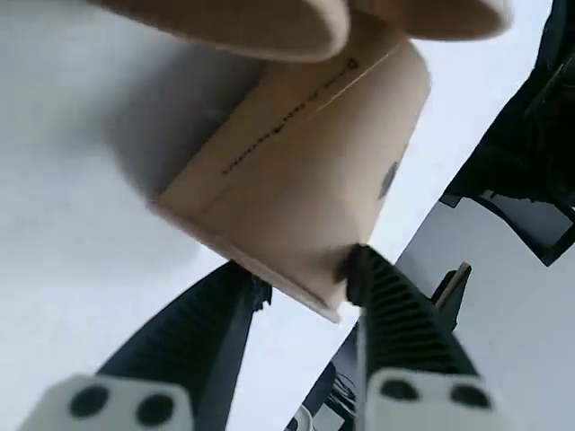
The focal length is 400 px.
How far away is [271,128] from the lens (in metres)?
0.126

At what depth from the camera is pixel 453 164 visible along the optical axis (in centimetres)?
43.5

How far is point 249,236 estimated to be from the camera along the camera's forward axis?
0.114 m

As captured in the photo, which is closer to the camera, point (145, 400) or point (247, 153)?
point (145, 400)

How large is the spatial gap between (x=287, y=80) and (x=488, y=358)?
69.55 inches

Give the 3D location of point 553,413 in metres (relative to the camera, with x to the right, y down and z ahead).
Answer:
(0.950, 0.734, 1.496)

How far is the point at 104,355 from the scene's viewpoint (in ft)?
0.556

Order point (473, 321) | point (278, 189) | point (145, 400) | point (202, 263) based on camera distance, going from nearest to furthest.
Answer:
point (145, 400), point (278, 189), point (202, 263), point (473, 321)

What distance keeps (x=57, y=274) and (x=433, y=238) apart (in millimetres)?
1730

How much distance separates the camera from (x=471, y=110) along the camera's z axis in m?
0.393

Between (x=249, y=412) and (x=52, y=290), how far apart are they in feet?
0.783

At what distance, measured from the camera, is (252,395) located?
317 mm

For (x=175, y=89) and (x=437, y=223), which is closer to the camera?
(x=175, y=89)

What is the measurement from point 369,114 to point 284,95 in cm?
2.9

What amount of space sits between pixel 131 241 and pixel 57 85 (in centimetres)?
6.3

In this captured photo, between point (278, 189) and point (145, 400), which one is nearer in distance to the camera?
point (145, 400)

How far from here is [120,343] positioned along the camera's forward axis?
0.174m

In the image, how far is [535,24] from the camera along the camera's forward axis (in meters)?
0.419

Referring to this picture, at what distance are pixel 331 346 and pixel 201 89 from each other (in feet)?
1.131

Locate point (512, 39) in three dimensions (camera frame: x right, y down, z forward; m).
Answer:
(0.205, -0.168, 0.388)

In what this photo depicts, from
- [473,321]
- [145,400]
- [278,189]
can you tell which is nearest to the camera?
[145,400]

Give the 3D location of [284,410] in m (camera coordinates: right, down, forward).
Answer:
(-0.013, 0.193, 0.402)

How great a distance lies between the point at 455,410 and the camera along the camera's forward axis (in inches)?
2.87
